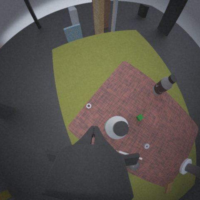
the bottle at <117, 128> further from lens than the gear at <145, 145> No.
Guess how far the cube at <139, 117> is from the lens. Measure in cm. Depth: 28.9 centimeters.
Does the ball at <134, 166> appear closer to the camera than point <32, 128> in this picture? Yes.
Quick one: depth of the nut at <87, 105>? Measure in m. That's 0.317 meters.
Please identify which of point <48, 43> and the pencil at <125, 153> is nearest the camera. It's the pencil at <125, 153>.
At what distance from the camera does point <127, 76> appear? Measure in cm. I'd say 35.1 centimeters.
